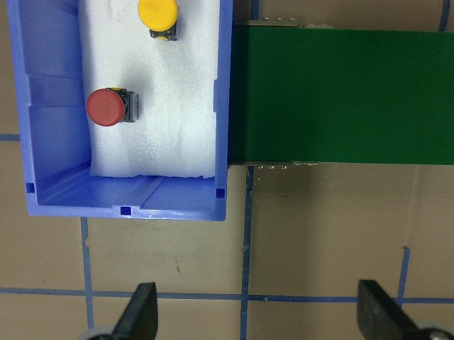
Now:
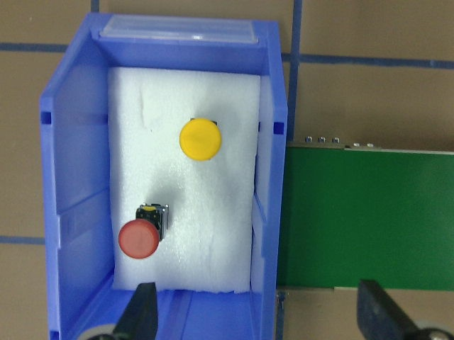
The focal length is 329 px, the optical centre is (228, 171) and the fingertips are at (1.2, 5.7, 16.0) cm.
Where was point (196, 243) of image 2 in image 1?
[166, 130]
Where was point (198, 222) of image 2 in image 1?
[167, 110]
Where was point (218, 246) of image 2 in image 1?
[187, 133]
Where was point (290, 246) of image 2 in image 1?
[248, 124]
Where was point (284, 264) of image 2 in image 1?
[244, 141]
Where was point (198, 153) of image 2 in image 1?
[156, 22]
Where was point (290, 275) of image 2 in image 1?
[250, 151]
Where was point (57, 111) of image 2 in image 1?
out of view
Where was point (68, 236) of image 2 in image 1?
[39, 100]
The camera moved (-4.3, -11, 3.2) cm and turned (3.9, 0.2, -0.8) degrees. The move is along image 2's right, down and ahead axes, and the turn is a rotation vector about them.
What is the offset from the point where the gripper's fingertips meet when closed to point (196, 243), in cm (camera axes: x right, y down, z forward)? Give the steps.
Same point in image 1: (166, 130)
Lens distortion: small
Corrected for the turn = (166, 130) rotated by (-3.9, -0.2, 0.8) degrees = (166, 152)
Shift in y = 152 − 243 = -91 px
Pixels from centre = 152 − 171 = -19 px
Depth = (focal length × move down − pixels from centre × move ahead) / shift = (329 × (-11) − (-19) × 3.2) / (-91) = (-3619 − (-60.8)) / (-91) = -3558.2 / (-91) = 39.1 cm
Right of the camera = (x − centre x) × depth / focal length = (196 − 228) × 39.1 / 329 = -3.8 cm
Down from the camera = (y − centre y) × depth / focal length = (243 − 171) × 39.1 / 329 = 8.6 cm
From the fingertips = (right, down, depth) − fingertips = (-3.8, 8.6, 39.1) − (1.2, 5.7, 16.0) = (-5.0, 2.9, 23.1) cm
Between the fingers? no
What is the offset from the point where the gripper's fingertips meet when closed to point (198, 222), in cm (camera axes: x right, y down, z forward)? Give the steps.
Same point in image 1: (167, 110)
Lens distortion: small
Corrected for the turn = (167, 110) rotated by (-3.9, -0.2, 0.8) degrees = (167, 132)
Shift in y = 132 − 222 = -90 px
Pixels from centre = 132 − 171 = -39 px
Depth = (focal length × move down − pixels from centre × move ahead) / shift = (329 × (-11) − (-39) × 3.2) / (-90) = (-3619 − (-124.8)) / (-90) = -3494.2 / (-90) = 38.8 cm
Right of the camera = (x − centre x) × depth / focal length = (198 − 228) × 38.8 / 329 = -3.5 cm
Down from the camera = (y − centre y) × depth / focal length = (222 − 171) × 38.8 / 329 = 6.0 cm
From the fingertips = (right, down, depth) − fingertips = (-3.5, 6.0, 38.8) − (1.2, 5.7, 16.0) = (-4.7, 0.3, 22.8) cm
Between the fingers? no
